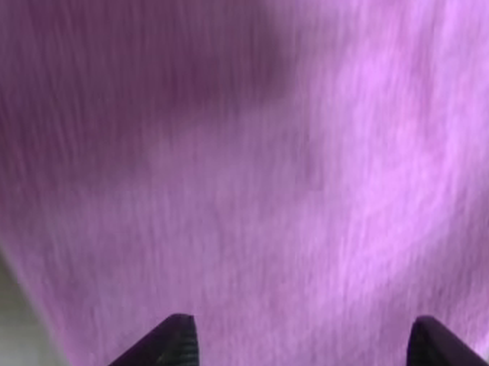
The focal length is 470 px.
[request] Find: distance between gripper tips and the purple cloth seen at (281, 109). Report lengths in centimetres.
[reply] 8.3
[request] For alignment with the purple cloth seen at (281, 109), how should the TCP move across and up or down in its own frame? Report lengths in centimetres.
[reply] 0.5 left / 2.3 up
